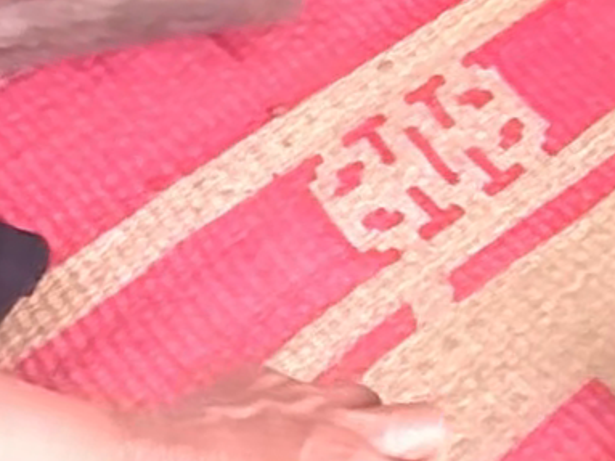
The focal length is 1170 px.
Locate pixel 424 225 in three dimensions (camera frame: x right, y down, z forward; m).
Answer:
(0.066, -0.003, 0.662)

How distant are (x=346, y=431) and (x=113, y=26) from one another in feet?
1.128

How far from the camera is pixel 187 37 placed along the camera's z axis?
70.2 cm

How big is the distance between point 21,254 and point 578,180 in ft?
1.043

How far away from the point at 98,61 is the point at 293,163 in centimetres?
13.5

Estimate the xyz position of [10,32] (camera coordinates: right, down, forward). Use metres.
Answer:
(-0.170, -0.113, 0.663)

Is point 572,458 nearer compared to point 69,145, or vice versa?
point 572,458

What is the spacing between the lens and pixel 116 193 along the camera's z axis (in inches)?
26.11

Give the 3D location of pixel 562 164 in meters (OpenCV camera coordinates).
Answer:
(0.149, -0.039, 0.686)

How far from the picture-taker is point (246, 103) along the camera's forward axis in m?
0.691

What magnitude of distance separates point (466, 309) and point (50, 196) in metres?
0.240

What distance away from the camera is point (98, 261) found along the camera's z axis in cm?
64.2

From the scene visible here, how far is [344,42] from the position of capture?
71.3 centimetres

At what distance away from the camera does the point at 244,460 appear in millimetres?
389

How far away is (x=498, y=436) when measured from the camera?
0.617 metres

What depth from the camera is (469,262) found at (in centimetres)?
65.7

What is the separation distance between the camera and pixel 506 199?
0.673 metres

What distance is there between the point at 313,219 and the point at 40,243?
0.494 ft

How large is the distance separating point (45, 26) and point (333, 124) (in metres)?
0.175
